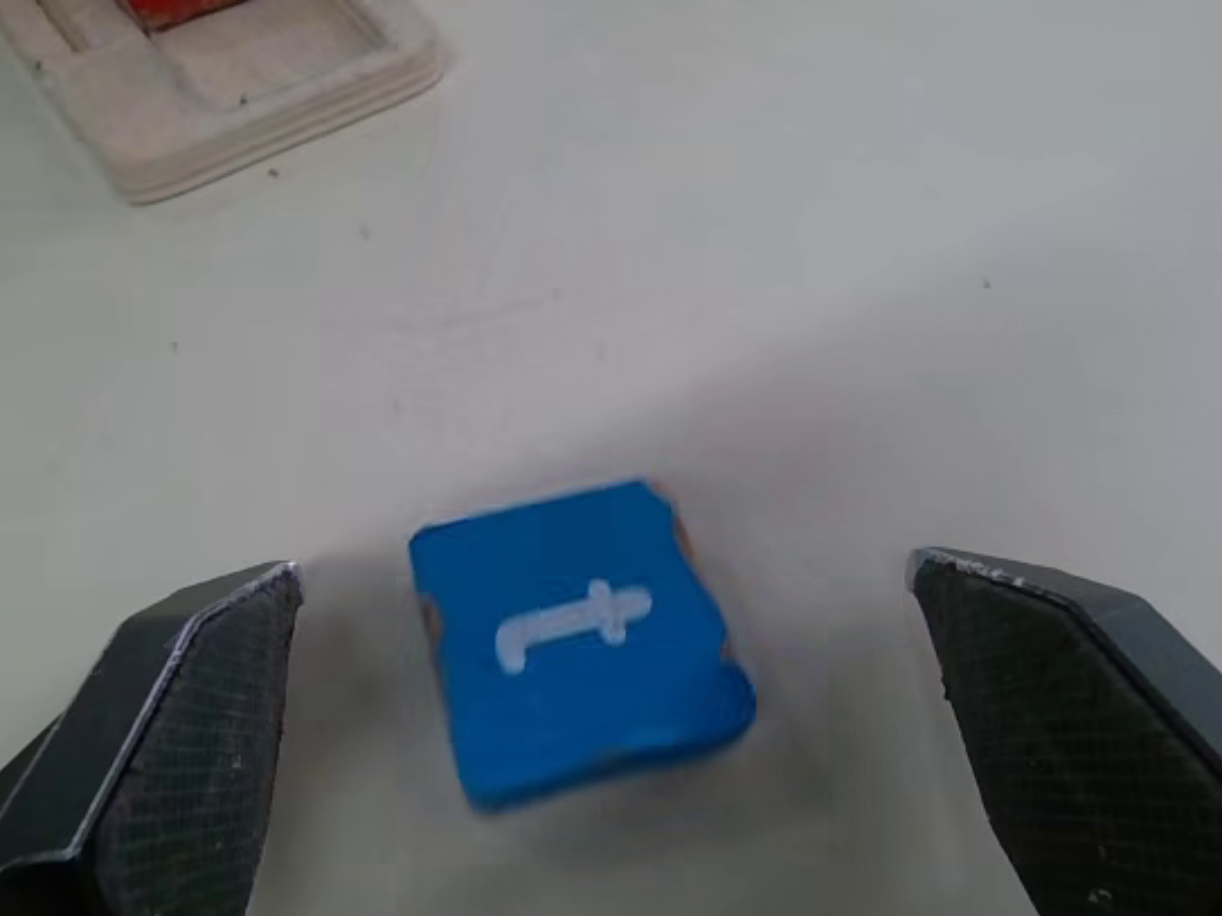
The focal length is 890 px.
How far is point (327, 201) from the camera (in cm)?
13.7
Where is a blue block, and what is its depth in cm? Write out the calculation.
Pixel: (577, 629)
Endpoints: (439, 674), (717, 607)
Size in the image = √((717 - 439)² + (674 - 607)²) = 286 px
Actual size ≈ 3.1 cm
Depth = focal length · actual size / size in the image = 890 · 3.1 / 286 = 9.6 cm
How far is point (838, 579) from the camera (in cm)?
10.7
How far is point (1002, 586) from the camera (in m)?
0.08
